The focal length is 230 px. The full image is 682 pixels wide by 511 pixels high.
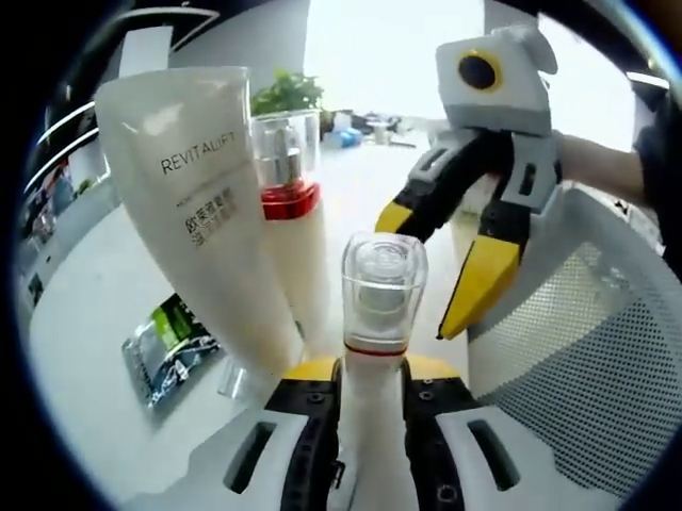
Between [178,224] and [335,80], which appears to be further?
[335,80]

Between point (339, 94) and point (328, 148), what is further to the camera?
point (339, 94)

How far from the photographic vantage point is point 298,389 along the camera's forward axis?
0.076 meters

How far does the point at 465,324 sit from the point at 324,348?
0.123 metres

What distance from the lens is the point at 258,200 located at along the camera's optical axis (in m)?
0.077

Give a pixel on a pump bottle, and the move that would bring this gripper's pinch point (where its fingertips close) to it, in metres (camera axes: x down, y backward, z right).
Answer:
(291, 224), offset (-0.067, 0.029, -0.029)

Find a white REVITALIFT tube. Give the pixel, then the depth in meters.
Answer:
(204, 203), 0.050 meters

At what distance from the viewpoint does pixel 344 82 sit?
1.650m

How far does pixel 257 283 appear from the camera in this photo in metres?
0.078

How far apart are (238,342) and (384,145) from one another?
3.072 ft

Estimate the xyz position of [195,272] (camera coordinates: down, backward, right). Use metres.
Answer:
(0.003, -0.050, -0.046)

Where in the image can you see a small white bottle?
(382, 309)

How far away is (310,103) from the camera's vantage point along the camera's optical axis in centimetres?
73.7

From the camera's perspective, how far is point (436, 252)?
27.8cm

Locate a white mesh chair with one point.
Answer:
(582, 351)

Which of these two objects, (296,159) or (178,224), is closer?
(178,224)

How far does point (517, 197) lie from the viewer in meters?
0.085

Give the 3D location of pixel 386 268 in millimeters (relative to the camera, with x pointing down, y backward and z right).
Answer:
(2, -75, 8)

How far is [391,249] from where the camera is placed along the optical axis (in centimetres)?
7.9

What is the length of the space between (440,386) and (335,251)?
0.707ft

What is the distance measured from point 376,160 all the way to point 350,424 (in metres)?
0.661
